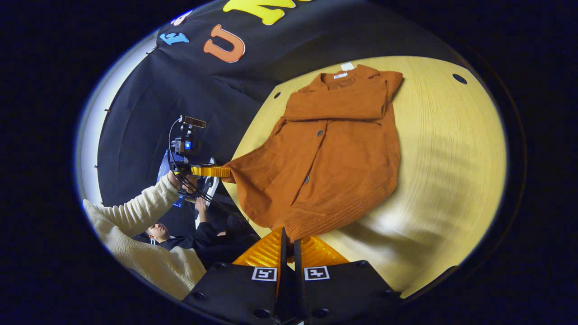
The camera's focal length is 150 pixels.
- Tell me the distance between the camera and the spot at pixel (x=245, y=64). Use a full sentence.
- The distance between the lens and the spot at pixel (x=245, y=64) is 0.611 m.
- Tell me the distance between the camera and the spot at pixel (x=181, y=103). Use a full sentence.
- The distance between the lens and the spot at pixel (x=181, y=103) is 0.844 m.
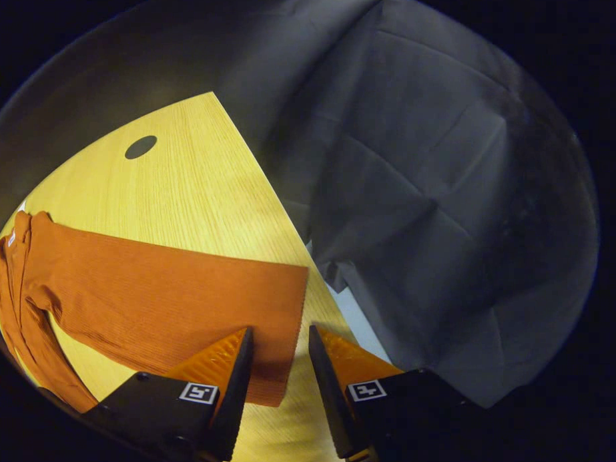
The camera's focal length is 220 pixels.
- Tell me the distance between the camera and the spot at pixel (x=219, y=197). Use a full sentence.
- The distance between the lens and the spot at pixel (x=219, y=197) is 0.192 m.
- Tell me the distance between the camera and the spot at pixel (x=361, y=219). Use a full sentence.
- The distance between the lens and the spot at pixel (x=361, y=219) is 0.623 m.
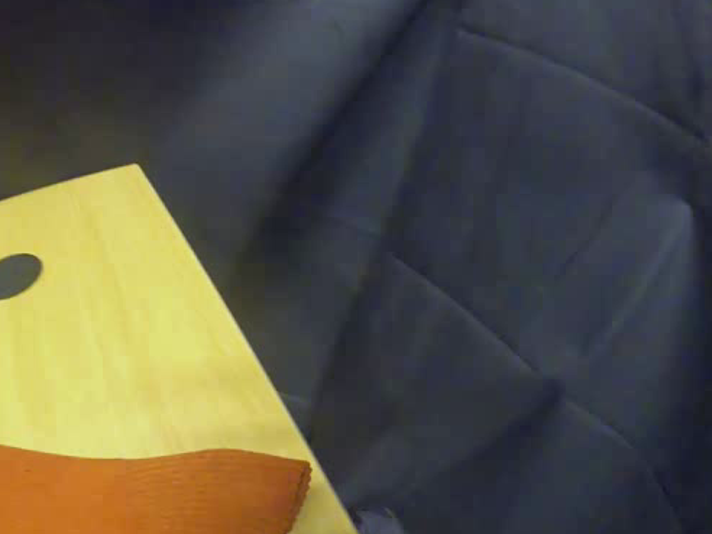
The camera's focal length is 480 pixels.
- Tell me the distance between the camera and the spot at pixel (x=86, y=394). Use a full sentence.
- The distance between the lens and the spot at pixel (x=86, y=394) is 0.223 m.
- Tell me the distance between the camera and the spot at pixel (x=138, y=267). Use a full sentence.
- The distance between the lens and the spot at pixel (x=138, y=267) is 0.319 m.
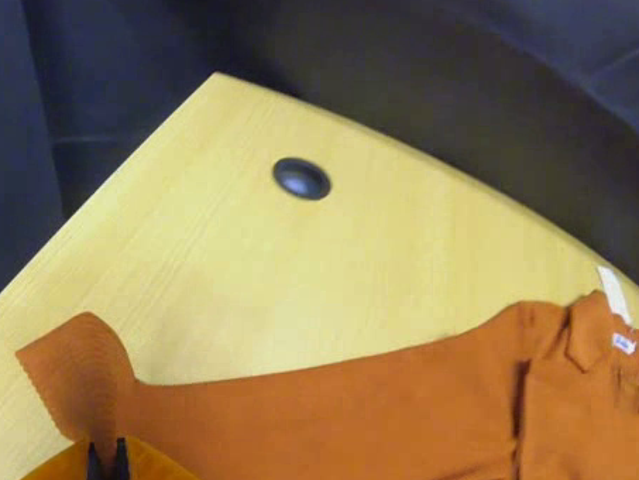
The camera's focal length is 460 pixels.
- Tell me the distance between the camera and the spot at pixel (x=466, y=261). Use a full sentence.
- The distance between the lens and the spot at pixel (x=466, y=261) is 0.399 m.
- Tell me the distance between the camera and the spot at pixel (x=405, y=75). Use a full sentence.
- The distance between the lens and the spot at pixel (x=405, y=75) is 0.409 m.
